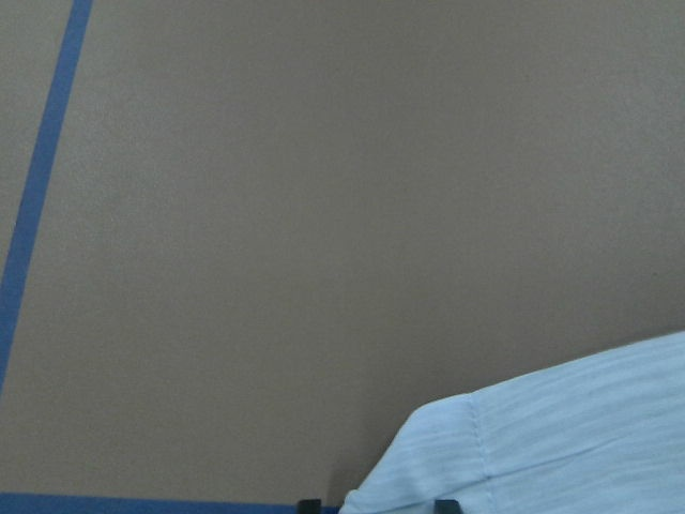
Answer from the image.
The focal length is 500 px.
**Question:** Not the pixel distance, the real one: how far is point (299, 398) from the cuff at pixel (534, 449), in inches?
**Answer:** 3.0

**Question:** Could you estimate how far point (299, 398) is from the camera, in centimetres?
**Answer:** 17.0

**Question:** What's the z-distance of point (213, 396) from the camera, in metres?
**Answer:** 0.173

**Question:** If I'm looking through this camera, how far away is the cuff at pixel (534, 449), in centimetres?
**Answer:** 15.6

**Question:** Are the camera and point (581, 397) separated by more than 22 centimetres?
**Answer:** No

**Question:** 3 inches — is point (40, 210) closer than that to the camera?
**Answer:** No

